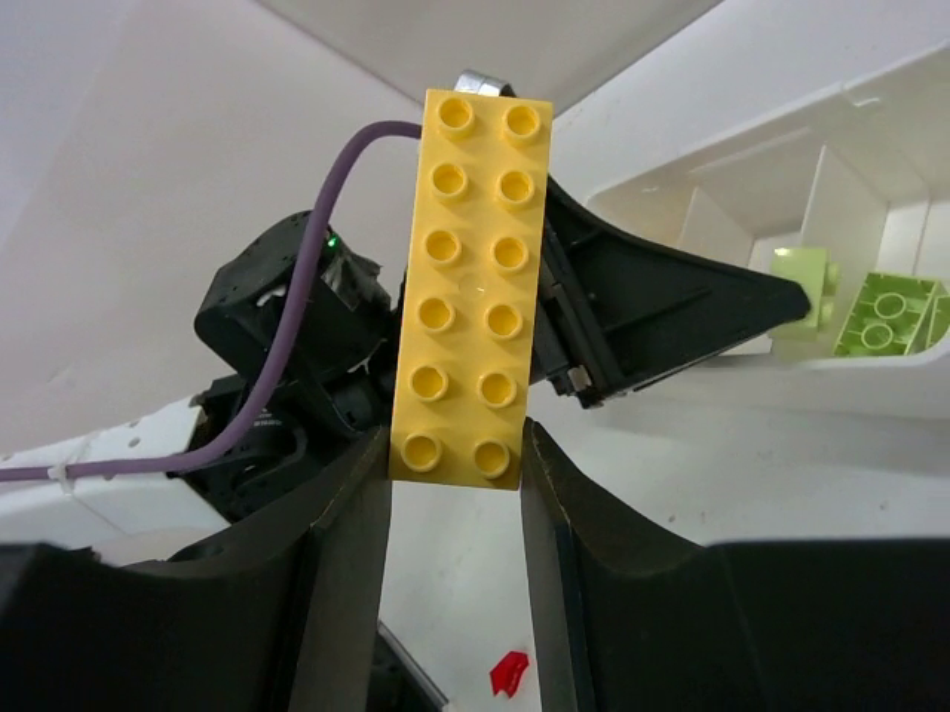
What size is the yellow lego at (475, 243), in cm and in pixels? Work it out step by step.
Actual span ≈ 8.8 cm
Edges: (452, 484), (490, 96)
Span in pixels = sqrt((490 - 452)^2 + (484 - 96)^2) = 390 px
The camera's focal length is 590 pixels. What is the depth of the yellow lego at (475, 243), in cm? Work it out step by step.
Distance = focal length * actual span / span in pixels = 590 * 8.8 / 390 = 13.3 cm
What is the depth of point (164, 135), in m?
0.779
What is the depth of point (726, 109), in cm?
48.9
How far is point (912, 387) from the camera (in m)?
0.227
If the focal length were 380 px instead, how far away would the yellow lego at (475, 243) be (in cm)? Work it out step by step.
Distance = focal length * actual span / span in pixels = 380 * 8.8 / 390 = 8.6 cm
